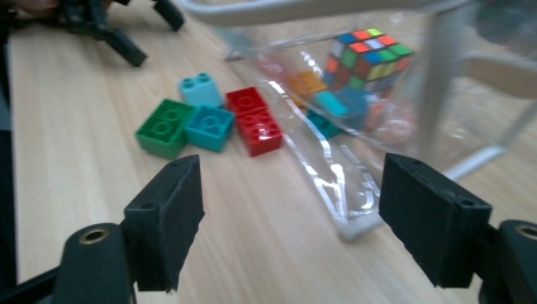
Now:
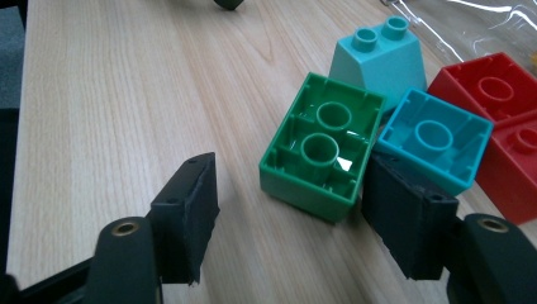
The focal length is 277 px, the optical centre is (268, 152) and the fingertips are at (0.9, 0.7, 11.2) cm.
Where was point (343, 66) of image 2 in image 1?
[181, 94]
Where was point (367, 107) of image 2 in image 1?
[187, 110]
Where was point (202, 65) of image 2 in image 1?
[118, 96]
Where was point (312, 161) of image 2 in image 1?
[159, 132]
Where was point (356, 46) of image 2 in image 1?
[183, 85]
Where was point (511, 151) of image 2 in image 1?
[243, 124]
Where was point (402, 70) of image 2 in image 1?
[207, 94]
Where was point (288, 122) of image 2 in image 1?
[150, 118]
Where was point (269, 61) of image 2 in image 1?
[156, 93]
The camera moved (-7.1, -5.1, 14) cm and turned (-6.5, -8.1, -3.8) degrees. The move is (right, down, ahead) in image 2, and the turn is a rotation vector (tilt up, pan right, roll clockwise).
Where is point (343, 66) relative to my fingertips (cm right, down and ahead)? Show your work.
In image 1: (181, 94)
Lens distortion: small
Corrected for the turn = (181, 94) rotated by (6.5, 8.1, 3.8) degrees = (225, 58)
Shift in x = 225 − 343 = -118 px
Pixels from centre = 225 − 268 = -43 px
Depth = (focal length × move right − pixels from centre × move ahead) / shift = (277 × (-7.1) − (-43) × 14) / (-118) = (-1966.7 − (-602)) / (-118) = -1364.7 / (-118) = 11.6 cm
Right of the camera = (x − centre x) × depth / focal length = (343 − 268) × 11.6 / 277 = 3.1 cm
Down from the camera = (y − centre y) × depth / focal length = (66 − 152) × 11.6 / 277 = -3.6 cm
From the fingertips = (right, down, depth) − fingertips = (3.1, -3.6, 11.6) − (0.9, 0.7, 11.2) = (2.2, -4.3, 0.4) cm
Would closing now pinch that exact spot? no
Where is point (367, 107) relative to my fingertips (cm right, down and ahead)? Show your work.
In image 1: (187, 110)
Lens distortion: small
Corrected for the turn = (187, 110) rotated by (6.5, 8.1, 3.8) degrees = (231, 75)
Shift in x = 231 − 367 = -136 px
Pixels from centre = 231 − 268 = -37 px
Depth = (focal length × move right − pixels from centre × move ahead) / shift = (277 × (-7.1) − (-37) × 14) / (-136) = (-1966.7 − (-518)) / (-136) = -1448.7 / (-136) = 10.7 cm
Right of the camera = (x − centre x) × depth / focal length = (367 − 268) × 10.7 / 277 = 3.8 cm
Down from the camera = (y − centre y) × depth / focal length = (107 − 152) × 10.7 / 277 = -1.7 cm
From the fingertips = (right, down, depth) − fingertips = (3.8, -1.7, 10.7) − (0.9, 0.7, 11.2) = (2.9, -2.4, -0.5) cm
Would closing now pinch that exact spot? no
